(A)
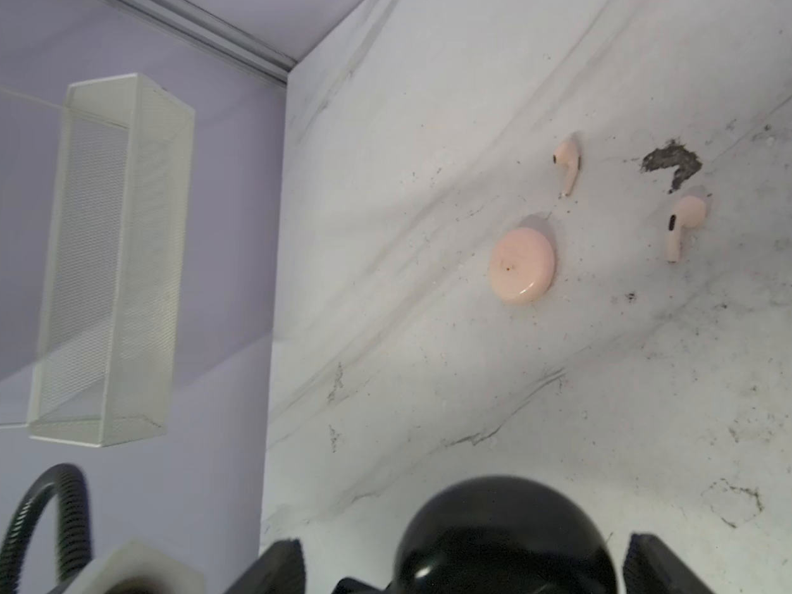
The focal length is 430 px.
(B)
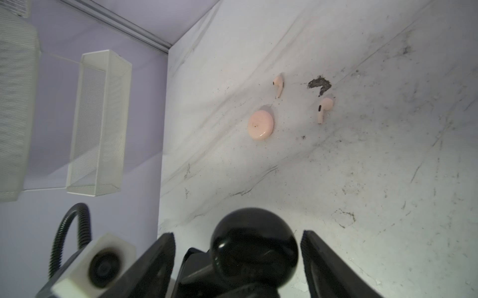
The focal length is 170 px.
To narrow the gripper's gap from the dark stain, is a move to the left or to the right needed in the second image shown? right
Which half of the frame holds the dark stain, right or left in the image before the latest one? right
